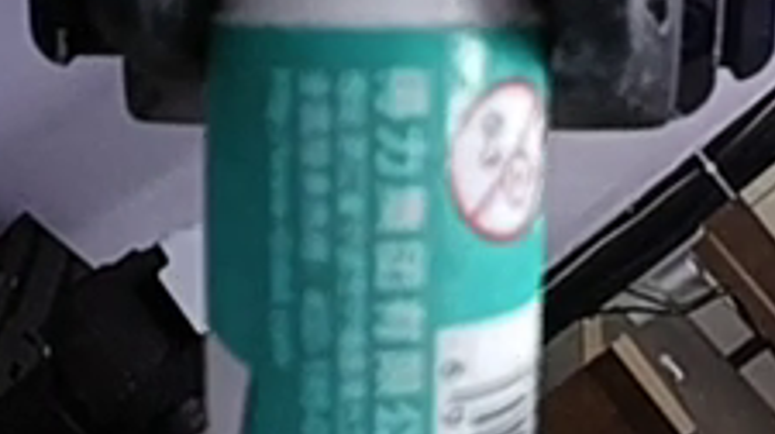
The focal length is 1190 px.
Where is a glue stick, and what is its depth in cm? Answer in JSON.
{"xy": [377, 111], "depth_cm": 7.0}
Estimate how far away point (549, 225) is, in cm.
79.6
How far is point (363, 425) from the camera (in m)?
0.073
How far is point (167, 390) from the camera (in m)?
0.513
